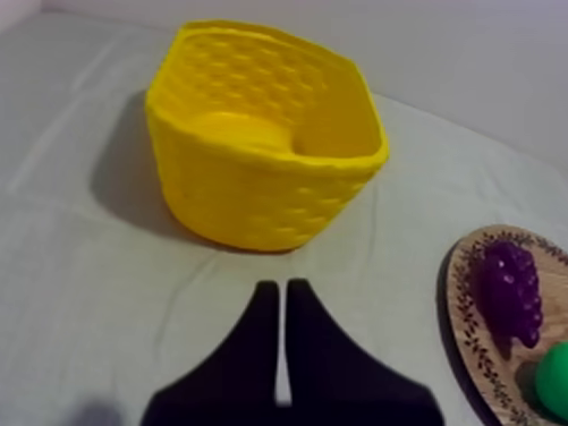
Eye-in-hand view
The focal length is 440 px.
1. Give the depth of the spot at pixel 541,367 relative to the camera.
The camera is 33.5cm from the spot at pixel 541,367.
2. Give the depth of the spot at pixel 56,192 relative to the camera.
The camera is 36.4cm from the spot at pixel 56,192.
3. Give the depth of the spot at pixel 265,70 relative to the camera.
The camera is 48.4cm from the spot at pixel 265,70.
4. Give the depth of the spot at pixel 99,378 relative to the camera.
The camera is 25.7cm from the spot at pixel 99,378.
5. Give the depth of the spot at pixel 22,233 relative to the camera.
The camera is 32.1cm from the spot at pixel 22,233.
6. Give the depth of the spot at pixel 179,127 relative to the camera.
The camera is 28.5cm from the spot at pixel 179,127.
